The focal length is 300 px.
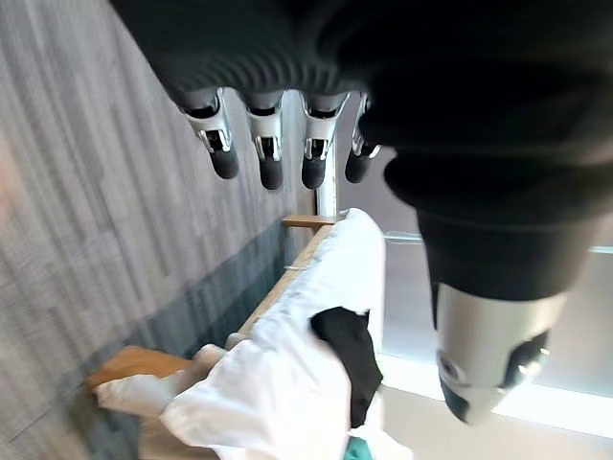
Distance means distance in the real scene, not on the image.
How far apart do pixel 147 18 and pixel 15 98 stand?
74.1 cm

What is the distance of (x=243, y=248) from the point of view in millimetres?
1332

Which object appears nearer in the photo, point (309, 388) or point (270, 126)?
point (270, 126)

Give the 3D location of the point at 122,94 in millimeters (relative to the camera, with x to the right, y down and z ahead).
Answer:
(-474, -378, 745)

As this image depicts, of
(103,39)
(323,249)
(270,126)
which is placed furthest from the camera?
(323,249)

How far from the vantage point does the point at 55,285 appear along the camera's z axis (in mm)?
632

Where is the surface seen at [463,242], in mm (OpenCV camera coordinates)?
(31, -1, 63)

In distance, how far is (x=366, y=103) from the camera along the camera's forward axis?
0.06 meters

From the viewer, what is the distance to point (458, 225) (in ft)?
0.20

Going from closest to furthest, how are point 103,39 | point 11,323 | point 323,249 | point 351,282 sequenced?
point 11,323 < point 103,39 < point 351,282 < point 323,249

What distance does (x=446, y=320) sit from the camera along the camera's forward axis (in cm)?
7.8

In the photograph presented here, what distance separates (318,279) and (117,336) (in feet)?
1.95

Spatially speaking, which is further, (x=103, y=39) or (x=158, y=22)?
(x=103, y=39)

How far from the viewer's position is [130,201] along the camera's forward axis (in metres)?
0.79

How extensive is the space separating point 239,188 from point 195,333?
1.955 feet

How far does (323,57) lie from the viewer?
61 millimetres

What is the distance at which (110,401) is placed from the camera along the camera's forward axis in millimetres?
603

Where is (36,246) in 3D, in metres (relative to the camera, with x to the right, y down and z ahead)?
(-0.551, -0.001, 0.597)

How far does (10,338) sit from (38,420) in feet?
0.64

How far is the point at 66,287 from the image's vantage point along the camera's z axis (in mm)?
656

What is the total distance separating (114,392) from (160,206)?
500mm

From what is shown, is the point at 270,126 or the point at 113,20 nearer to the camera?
the point at 270,126

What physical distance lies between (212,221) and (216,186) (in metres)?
0.13
